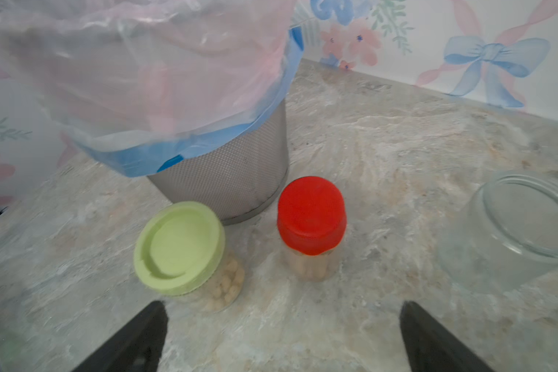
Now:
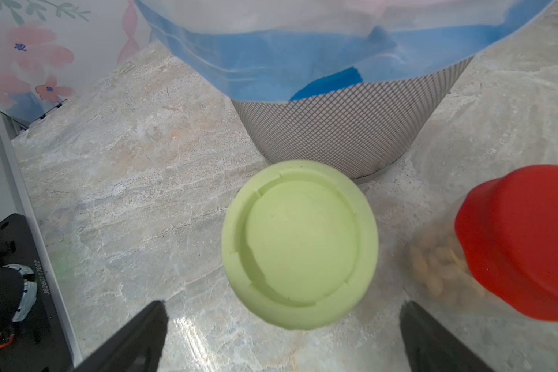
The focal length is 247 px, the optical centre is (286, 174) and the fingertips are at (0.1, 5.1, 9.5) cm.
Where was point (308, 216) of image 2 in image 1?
[183, 232]
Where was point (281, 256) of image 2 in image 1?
[167, 258]
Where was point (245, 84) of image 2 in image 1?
[134, 169]
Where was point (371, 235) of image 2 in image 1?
[216, 231]
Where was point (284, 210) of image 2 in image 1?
[173, 232]
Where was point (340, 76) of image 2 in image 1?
[175, 158]
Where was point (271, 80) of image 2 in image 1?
[145, 165]
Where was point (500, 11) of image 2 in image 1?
[246, 117]
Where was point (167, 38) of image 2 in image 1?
[91, 154]
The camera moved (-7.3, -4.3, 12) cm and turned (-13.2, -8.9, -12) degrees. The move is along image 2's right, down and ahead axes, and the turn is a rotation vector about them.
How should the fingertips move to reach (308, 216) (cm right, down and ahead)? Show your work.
In image 1: (183, 232)
Lens distortion: small
With the camera's turn undone = (183, 232) rotated by (13.2, 8.9, 12) degrees = (224, 156)
Parallax in x = 224 - 308 = -84 px
Pixels from centre = 224 - 286 = -62 px
Depth = (focal length * move right - pixels from centre * move ahead) / parallax = (247 * (-7.3) - (-62) * 12) / (-84) = (-1803.1 - (-744)) / (-84) = -1059.1 / (-84) = 12.6 cm
Right of the camera = (x - centre x) * depth / focal length = (308 - 286) * 12.6 / 247 = 1.1 cm
Down from the camera = (y - centre y) * depth / focal length = (216 - 174) * 12.6 / 247 = 2.1 cm
From the fingertips = (right, down, depth) - fingertips = (1.1, 2.1, 12.6) - (0.1, 5.1, 9.5) = (1.0, -3.0, 3.1) cm
Between the fingers? no
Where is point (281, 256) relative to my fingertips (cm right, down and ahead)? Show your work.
In image 1: (167, 258)
Lens distortion: small
With the camera's turn undone = (167, 258) rotated by (13.2, 8.9, 12) degrees = (207, 175)
Parallax in y = 175 - 256 = -81 px
Pixels from centre = 175 - 174 = 1 px
Depth = (focal length * move down - pixels from centre * move ahead) / parallax = (247 * (-4.3) - 1 * 12) / (-81) = (-1062.1 - 12) / (-81) = -1074.1 / (-81) = 13.3 cm
Right of the camera ≈ -0.3 cm
Down from the camera ≈ 4.1 cm
From the fingertips = (right, down, depth) - fingertips = (-0.3, 4.1, 13.3) - (0.1, 5.1, 9.5) = (-0.4, -1.0, 3.8) cm
Between the fingers? no
